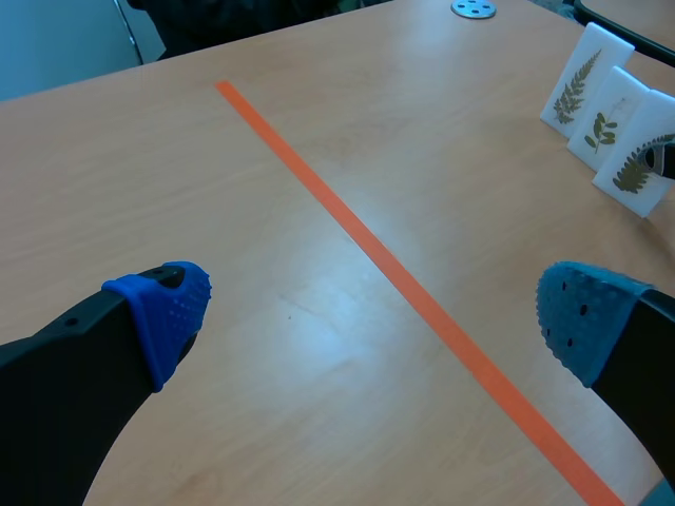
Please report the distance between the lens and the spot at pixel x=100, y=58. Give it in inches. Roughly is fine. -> 39
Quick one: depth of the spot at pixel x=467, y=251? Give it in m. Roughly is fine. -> 0.37
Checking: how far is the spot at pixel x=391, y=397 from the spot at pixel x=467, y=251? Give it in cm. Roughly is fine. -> 15
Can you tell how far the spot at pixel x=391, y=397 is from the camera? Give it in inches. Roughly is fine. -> 12
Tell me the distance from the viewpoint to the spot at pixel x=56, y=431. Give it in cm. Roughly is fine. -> 7
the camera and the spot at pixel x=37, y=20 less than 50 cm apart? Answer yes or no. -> no
